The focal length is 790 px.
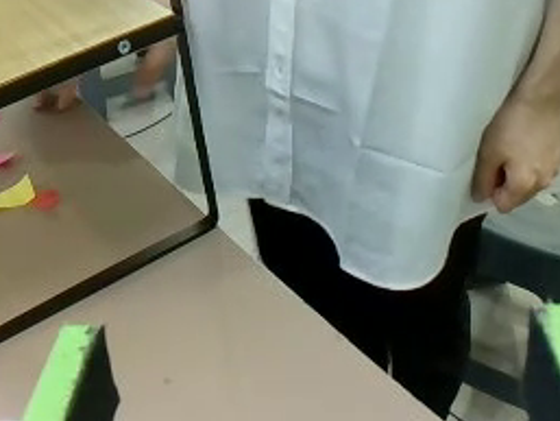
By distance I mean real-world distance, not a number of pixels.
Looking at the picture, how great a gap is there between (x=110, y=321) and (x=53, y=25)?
7.25 inches

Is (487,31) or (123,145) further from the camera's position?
(123,145)

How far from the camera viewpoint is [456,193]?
1.837 ft

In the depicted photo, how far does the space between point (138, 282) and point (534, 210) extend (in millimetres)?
802

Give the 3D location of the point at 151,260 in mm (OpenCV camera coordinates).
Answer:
(-85, 34, 516)

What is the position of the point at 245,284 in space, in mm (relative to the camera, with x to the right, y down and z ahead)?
(-22, 47, 494)

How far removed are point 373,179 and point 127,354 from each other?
0.738 feet

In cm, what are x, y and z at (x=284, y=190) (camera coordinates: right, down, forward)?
(0.4, -1.6, 65.9)

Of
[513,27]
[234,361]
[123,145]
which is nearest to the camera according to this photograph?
[234,361]

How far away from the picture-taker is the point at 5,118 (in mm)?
672

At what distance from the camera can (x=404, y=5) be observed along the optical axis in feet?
1.60

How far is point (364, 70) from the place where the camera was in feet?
1.75

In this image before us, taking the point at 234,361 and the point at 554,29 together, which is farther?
the point at 554,29

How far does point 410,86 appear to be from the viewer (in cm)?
51.6

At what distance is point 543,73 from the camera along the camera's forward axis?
0.51 m

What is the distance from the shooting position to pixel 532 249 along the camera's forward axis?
3.628ft

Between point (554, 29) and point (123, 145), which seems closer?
point (554, 29)

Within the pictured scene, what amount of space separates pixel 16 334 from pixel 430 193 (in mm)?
300

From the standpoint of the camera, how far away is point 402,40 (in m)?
0.50

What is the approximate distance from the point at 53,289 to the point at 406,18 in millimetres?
291

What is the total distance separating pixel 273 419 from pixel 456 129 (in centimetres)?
23.3

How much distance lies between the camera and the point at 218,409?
42.3 cm

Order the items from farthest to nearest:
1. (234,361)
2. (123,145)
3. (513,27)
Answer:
(123,145) > (513,27) > (234,361)
